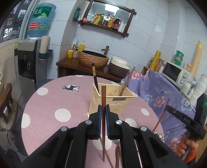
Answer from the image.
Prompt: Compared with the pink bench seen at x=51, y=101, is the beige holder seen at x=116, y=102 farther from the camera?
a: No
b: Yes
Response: a

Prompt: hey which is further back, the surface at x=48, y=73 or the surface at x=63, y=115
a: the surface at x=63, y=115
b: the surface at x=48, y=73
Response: b

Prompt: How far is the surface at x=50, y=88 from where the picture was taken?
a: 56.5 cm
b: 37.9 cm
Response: b

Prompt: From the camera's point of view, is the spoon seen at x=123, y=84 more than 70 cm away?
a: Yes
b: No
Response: b

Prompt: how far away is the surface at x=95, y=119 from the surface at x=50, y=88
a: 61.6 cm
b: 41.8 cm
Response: b

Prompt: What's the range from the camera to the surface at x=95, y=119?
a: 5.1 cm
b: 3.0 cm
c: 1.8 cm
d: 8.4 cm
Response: d

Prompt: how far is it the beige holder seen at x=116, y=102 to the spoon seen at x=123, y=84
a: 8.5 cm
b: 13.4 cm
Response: a

